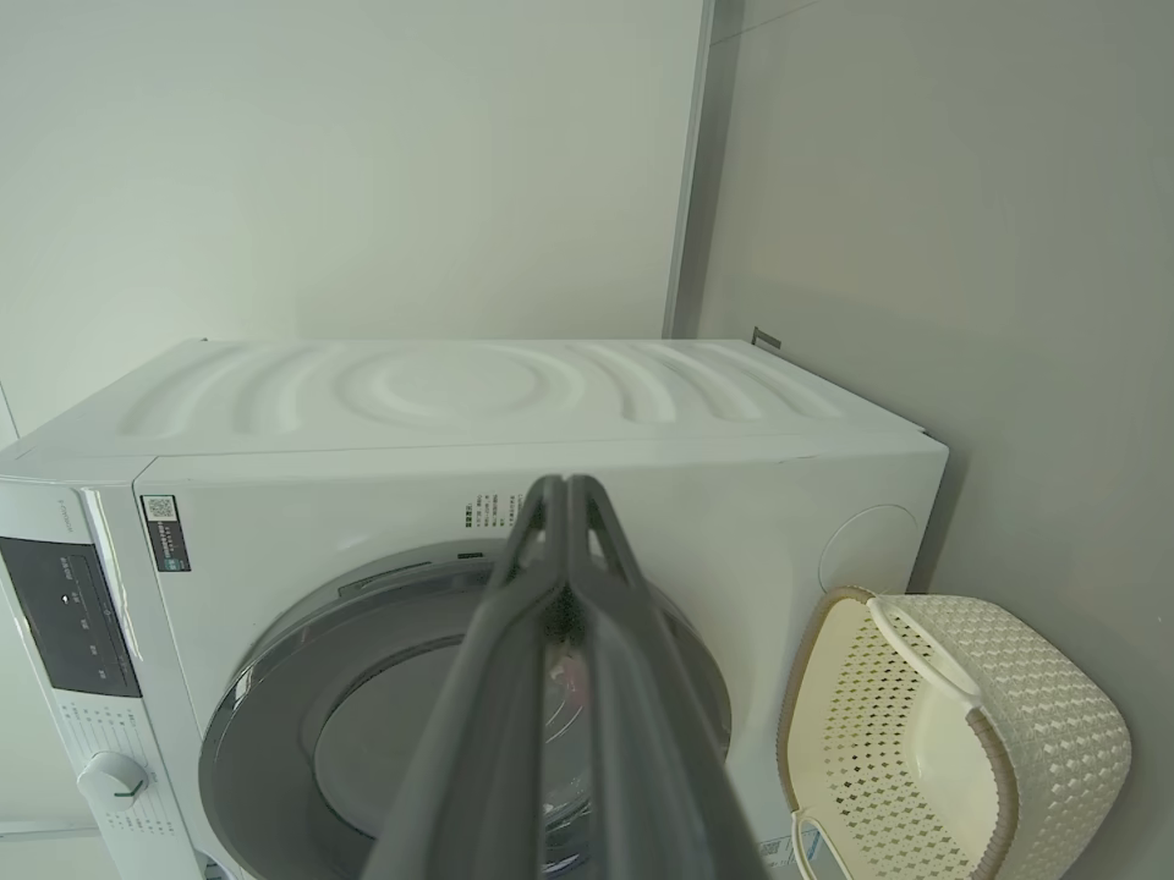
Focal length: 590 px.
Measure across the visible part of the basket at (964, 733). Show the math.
Actual size ≈ 28.7 cm
Edges: (779, 733), (1128, 733)
Apparent size = 1128 − 779 = 349 px
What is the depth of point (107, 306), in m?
0.935
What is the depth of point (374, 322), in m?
1.009
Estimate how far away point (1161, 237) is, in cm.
37.3
